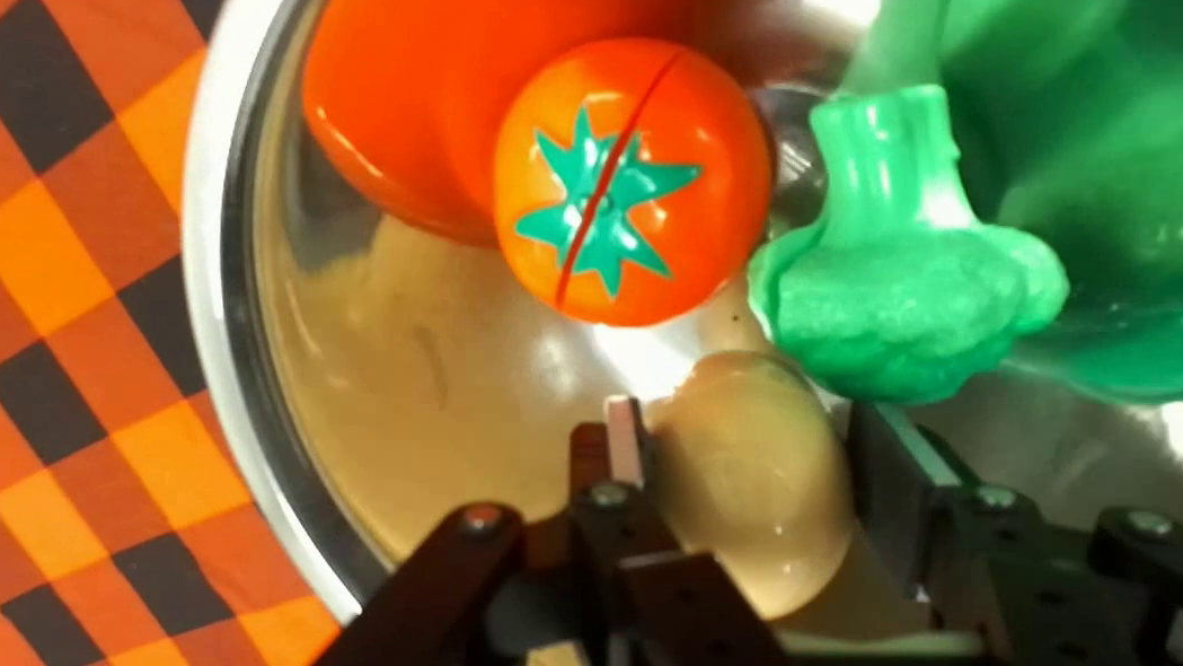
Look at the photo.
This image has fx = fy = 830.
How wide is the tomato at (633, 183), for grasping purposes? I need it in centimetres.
5.6 cm
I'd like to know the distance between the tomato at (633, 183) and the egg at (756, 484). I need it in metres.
It comes to 0.060 m.
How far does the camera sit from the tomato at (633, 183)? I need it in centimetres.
15.5 cm, roughly.
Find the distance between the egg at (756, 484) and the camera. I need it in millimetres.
I'd say 144 mm.
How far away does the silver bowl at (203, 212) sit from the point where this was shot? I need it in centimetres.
That's 14.6 cm.
